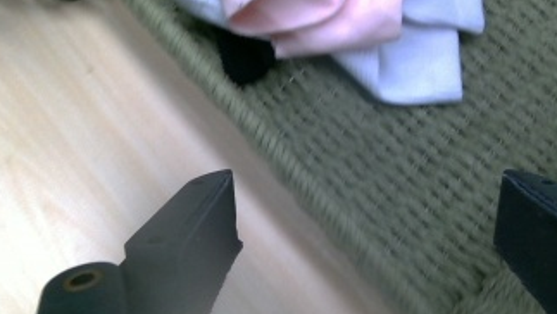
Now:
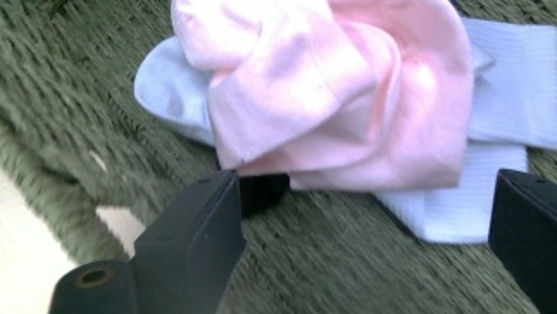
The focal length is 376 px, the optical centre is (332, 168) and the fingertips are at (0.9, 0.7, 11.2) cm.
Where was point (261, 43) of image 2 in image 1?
out of view
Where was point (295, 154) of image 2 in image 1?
[277, 15]
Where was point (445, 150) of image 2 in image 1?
[389, 2]
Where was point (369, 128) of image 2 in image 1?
out of view
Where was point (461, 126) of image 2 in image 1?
out of view
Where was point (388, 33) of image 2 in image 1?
out of view
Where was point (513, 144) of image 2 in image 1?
[446, 26]
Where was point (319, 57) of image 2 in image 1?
out of view
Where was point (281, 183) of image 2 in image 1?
[268, 57]
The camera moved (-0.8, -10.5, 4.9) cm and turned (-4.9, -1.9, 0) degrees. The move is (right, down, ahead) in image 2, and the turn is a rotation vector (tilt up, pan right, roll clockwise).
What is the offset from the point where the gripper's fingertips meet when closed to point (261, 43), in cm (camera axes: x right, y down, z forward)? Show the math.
Same point in image 1: out of view, so can't triangulate
Depth by eye ~ 14.3 cm
Right of the camera = (x - centre x) * depth / focal length = (261 - 332) * 14.3 / 376 = -2.7 cm
Down from the camera = (y - centre y) * depth / focal length = (43 - 168) * 14.3 / 376 = -4.8 cm
Offset = (right, down, depth) - fingertips = (-2.7, -4.8, 14.3) - (0.9, 0.7, 11.2) = (-3.6, -5.5, 3.1) cm
Between the fingers? no
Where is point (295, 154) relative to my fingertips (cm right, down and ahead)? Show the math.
Same point in image 1: (277, 15)
Lens distortion: small
Without the rotation = (277, 15) rotated by (4.9, 1.9, 0) degrees = (288, -23)
Disparity in y = -23 - 154 = -177 px
Pixels from centre = -23 - 168 = -191 px
Depth = (focal length * move down - pixels from centre * move ahead) / disparity = (376 * (-10.5) - (-191) * 4.9) / (-177) = (-3948 - (-935.9)) / (-177) = -3012.1 / (-177) = 17.0 cm
Right of the camera = (x - centre x) * depth / focal length = (295 - 332) * 17.0 / 376 = -1.7 cm
Down from the camera = (y - centre y) * depth / focal length = (154 - 168) * 17.0 / 376 = -0.6 cm
Offset = (right, down, depth) - fingertips = (-1.7, -0.6, 17.0) - (0.9, 0.7, 11.2) = (-2.6, -1.3, 5.8) cm
Between the fingers? no
